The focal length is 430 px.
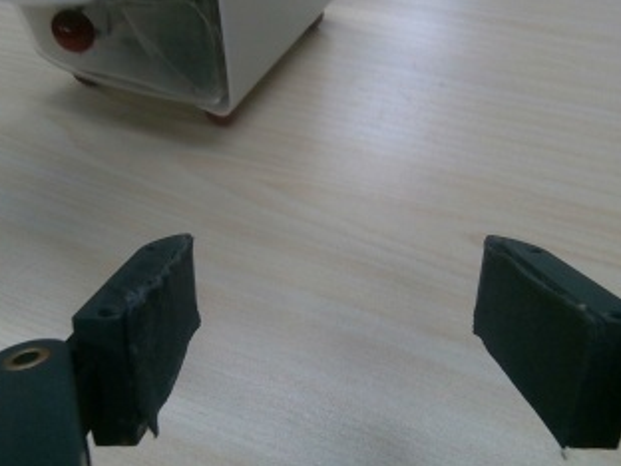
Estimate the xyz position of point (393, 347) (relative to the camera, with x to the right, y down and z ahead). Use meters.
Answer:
(0.030, 0.042, 0.161)

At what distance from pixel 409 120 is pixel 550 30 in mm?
167

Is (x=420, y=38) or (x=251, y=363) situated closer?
(x=251, y=363)

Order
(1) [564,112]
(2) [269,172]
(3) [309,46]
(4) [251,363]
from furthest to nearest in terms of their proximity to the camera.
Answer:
(3) [309,46] → (1) [564,112] → (2) [269,172] → (4) [251,363]

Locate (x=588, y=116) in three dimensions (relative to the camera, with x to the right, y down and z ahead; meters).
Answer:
(0.162, -0.068, 0.256)

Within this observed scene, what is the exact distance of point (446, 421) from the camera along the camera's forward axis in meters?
0.146

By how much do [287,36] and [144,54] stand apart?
0.086 m

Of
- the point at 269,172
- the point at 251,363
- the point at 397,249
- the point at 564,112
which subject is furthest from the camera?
the point at 564,112

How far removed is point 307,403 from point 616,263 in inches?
5.75

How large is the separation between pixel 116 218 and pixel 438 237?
0.478 feet

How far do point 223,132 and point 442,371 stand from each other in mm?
160

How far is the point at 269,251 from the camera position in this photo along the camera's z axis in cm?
18.6

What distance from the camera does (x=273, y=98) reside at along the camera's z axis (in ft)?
0.837

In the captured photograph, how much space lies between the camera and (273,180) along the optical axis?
0.213m

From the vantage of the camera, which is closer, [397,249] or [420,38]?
[397,249]

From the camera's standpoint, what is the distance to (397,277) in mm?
180

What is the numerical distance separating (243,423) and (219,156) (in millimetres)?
132

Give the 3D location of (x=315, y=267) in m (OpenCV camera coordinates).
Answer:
(0.002, 0.015, 0.181)

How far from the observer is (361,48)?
0.967ft

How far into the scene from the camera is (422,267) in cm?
18.4

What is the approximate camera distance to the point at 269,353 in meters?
0.157

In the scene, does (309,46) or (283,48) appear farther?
(309,46)

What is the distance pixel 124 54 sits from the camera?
7.90 inches
